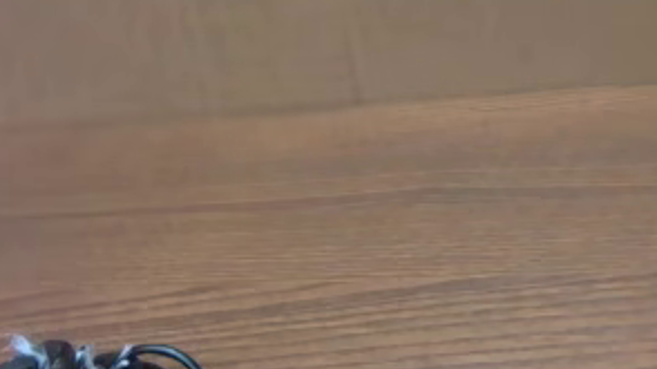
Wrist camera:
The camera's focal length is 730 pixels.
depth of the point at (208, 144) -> About 65.0 cm.
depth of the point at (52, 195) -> About 62.2 cm.
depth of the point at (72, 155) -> About 69.0 cm.
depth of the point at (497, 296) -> About 39.3 cm.
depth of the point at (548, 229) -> About 43.2 cm.
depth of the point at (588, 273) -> About 38.8 cm.
